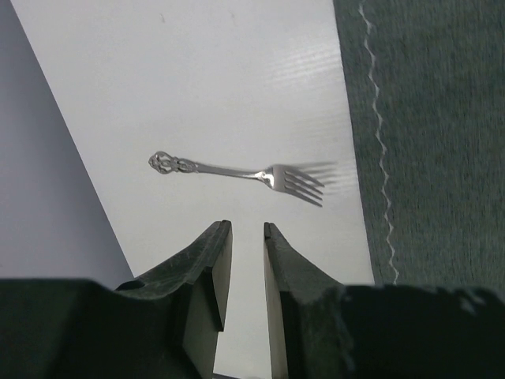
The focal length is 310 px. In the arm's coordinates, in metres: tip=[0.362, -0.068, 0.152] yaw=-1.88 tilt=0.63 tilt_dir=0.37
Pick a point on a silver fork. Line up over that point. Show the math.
Silver fork: pixel (293, 181)
Where the gripper would land: (319, 152)
Gap right in the picture ~ -0.022 m
Gap up in the picture ~ -0.030 m
Picture right, in the arm's axes = (cos(yaw), sin(yaw)) = (cos(-1.88), sin(-1.88)) = (-0.304, -0.953)
Picture up, in the arm's axes = (-sin(yaw), cos(yaw)) = (0.953, -0.304)
Move = gap right * picture right + gap up * picture up = -0.022 * (-0.304, -0.953) + (-0.030) * (0.953, -0.304) = (-0.022, 0.030) m
New position = tip + move = (0.362, -0.068) + (-0.022, 0.030) = (0.340, -0.038) m
Distance to move = sqrt((-0.022)**2 + 0.030**2) = 0.037 m
Lined up before moving (within 0.02 m)? 0.037 >= 0.02, so no
